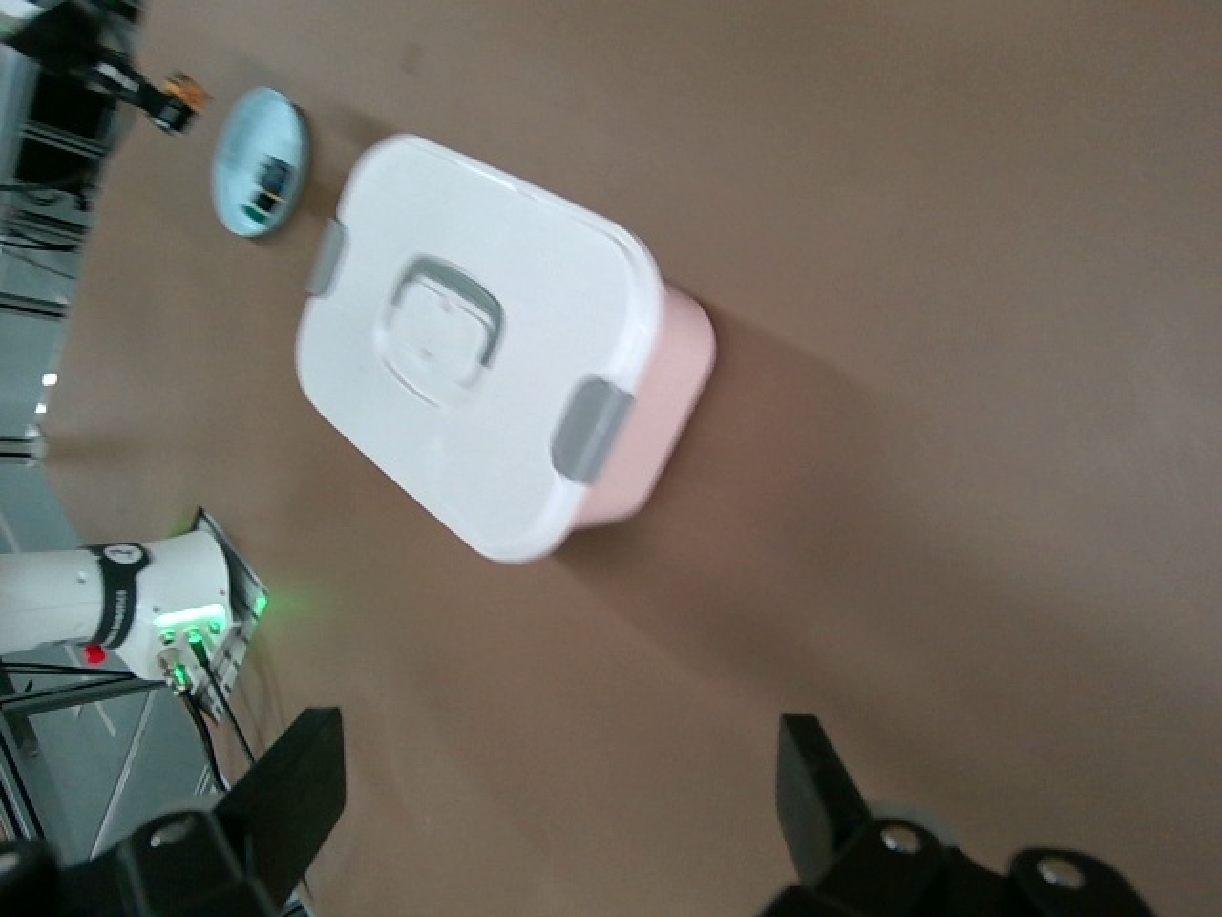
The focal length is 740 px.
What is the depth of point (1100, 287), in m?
0.44
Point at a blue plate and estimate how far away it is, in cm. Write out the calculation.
Position in the image: (260, 161)
Edge pixels: (247, 235), (273, 90)
Span in pixels = sqrt((273 - 247)^2 + (235 - 90)^2) = 147 px
Physical span ≈ 18.4 cm
Depth = focal length * physical span / span in pixels = 740 * 18.4 / 147 = 92.6 cm
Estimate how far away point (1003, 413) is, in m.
0.47
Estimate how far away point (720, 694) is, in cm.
57.0
